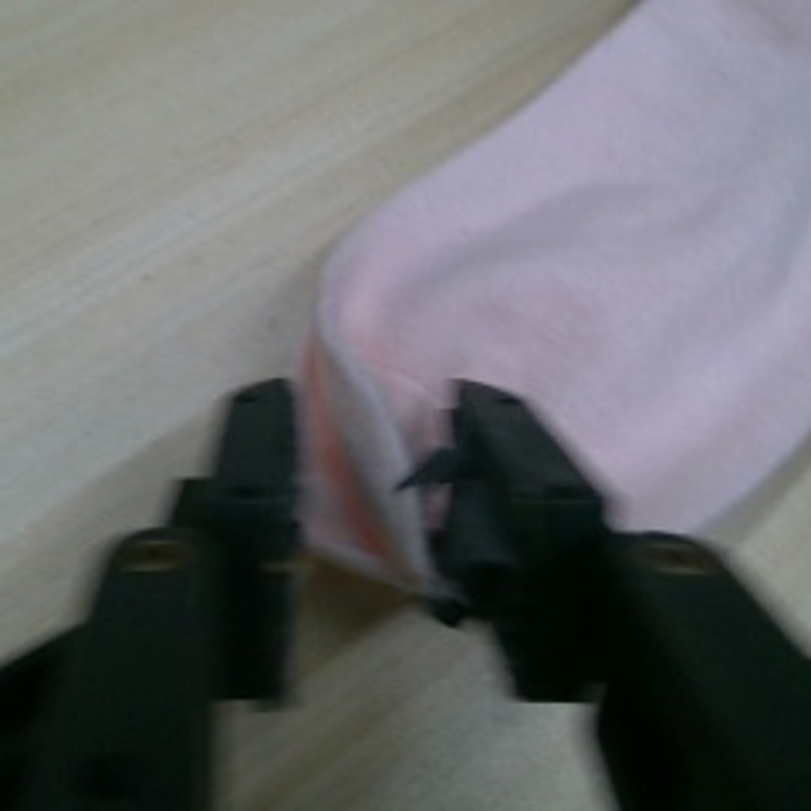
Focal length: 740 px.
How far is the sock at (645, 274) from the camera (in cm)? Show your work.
Physical size: about 8.9 cm
Edges: (519, 112), (784, 454)
Apparent size = sqrt((784 - 519)^2 + (454 - 112)^2) = 433 px
Distance = focal length * physical size / apparent size = 740 * 8.9 / 433 = 15.2 cm
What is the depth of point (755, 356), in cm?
13.3
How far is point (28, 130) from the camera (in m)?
0.154
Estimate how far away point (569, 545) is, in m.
0.074
